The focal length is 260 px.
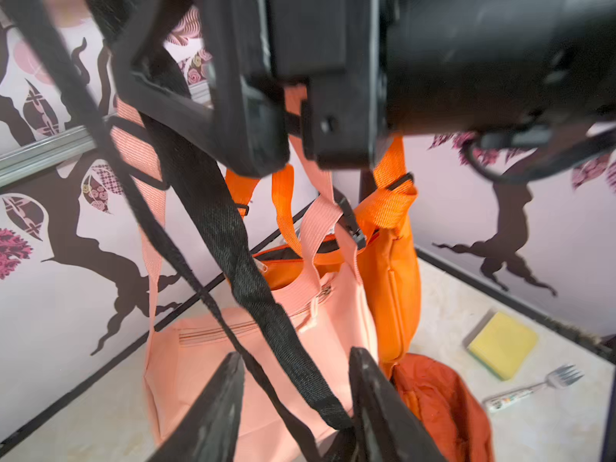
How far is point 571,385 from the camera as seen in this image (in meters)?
0.496

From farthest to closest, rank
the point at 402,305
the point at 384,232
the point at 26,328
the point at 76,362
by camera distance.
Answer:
1. the point at 76,362
2. the point at 26,328
3. the point at 402,305
4. the point at 384,232

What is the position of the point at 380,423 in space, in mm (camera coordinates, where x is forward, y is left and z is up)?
(68, -18, -45)

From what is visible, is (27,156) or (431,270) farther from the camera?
(431,270)

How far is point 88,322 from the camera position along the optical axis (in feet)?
1.668

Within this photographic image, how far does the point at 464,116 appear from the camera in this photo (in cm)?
6.8

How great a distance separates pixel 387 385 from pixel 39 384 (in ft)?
2.371

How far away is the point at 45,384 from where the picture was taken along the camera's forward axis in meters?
0.488

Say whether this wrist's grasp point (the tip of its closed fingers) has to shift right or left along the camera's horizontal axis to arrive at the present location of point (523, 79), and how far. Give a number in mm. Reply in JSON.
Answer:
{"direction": "right", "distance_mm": 54}

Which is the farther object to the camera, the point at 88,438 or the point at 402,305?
the point at 88,438

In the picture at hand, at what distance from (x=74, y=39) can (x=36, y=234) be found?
287 mm

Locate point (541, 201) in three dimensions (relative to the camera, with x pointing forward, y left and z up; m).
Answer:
(0.530, -0.452, 0.054)

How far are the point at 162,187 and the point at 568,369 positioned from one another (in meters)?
0.719

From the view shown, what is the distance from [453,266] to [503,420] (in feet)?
1.137

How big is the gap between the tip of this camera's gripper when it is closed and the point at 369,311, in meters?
0.204

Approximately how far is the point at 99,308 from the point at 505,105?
68.4cm

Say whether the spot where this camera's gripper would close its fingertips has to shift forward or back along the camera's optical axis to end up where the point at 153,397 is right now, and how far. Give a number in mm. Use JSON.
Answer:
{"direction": "forward", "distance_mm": 129}

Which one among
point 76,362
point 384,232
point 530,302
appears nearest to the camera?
point 384,232

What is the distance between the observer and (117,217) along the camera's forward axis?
1.563 feet

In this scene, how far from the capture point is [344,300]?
0.959 ft

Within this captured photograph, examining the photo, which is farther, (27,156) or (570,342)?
(570,342)

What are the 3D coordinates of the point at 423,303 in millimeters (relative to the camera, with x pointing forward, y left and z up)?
(617, -263, -154)

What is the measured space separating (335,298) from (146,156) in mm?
236

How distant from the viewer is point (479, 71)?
0.193ft

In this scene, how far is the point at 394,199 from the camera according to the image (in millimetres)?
209

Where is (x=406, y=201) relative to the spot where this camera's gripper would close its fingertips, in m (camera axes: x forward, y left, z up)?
(0.115, -0.085, 0.069)

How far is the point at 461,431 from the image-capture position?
0.410 m
